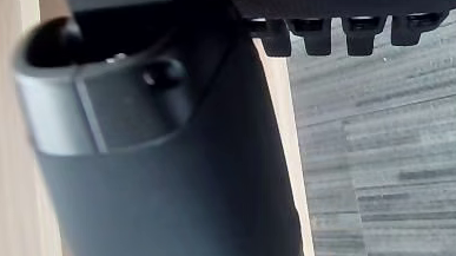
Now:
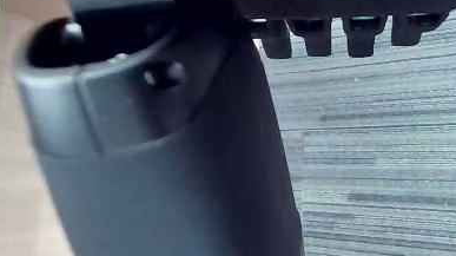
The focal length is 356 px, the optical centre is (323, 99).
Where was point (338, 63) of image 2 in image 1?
hidden
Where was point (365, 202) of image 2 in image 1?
[416, 180]
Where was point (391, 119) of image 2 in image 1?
[428, 93]
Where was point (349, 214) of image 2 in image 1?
[402, 193]
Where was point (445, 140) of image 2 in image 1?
out of view
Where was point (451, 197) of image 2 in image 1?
out of view
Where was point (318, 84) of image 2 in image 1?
[348, 71]
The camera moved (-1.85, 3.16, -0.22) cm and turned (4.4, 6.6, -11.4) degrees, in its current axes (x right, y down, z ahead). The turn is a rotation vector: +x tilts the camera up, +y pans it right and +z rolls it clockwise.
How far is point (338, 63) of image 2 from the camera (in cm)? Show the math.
Same point in image 1: hidden, so can't triangulate
Estimated depth ≈ 71.1 cm
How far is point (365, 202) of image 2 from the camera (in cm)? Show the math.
Same point in image 1: (416, 180)
Lens distortion: small
Without the rotation = (416, 180) rotated by (-4.4, -6.6, 11.4) degrees = (355, 220)
Parallax in y = 220 - 202 = 18 px
Pixels from centre = 220 - 99 = 121 px
Depth = (focal length * move down - pixels from centre * move ahead) / parallax = (356 * 3.16 - 121 * (-0.22)) / 18 = (1124.96 - (-26.62)) / 18 = 1151.58 / 18 = 64.0 cm
